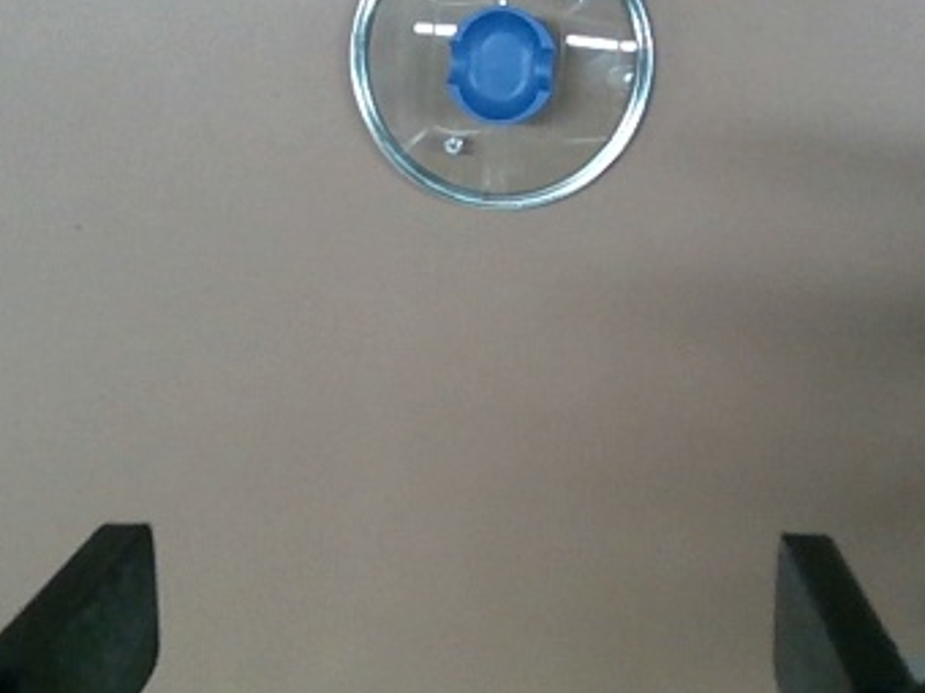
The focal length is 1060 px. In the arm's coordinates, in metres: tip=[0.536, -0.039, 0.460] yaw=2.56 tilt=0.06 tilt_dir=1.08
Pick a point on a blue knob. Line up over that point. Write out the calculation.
Blue knob: pixel (504, 50)
Where the gripper would land: (512, 185)
Gap right in the picture ≈ -0.002 m
Gap up in the picture ≈ 0.079 m
Picture right, in the arm's axes = (cos(yaw), sin(yaw)) = (cos(2.56), sin(2.56)) = (-0.836, 0.549)
Picture up, in the arm's axes = (-sin(yaw), cos(yaw)) = (-0.549, -0.836)
Move = gap right × picture right + gap up × picture up = -0.002 × (-0.836, 0.549) + 0.079 × (-0.549, -0.836) = (-0.042, -0.067) m
Target = tip + move = (0.536, -0.039) + (-0.042, -0.067) = (0.494, -0.106) m
Distance to move = √((-0.042)² + (-0.067)²) = 0.079 m
Lined up before moving (within 0.02 m)? 0.079 ≥ 0.02, so no
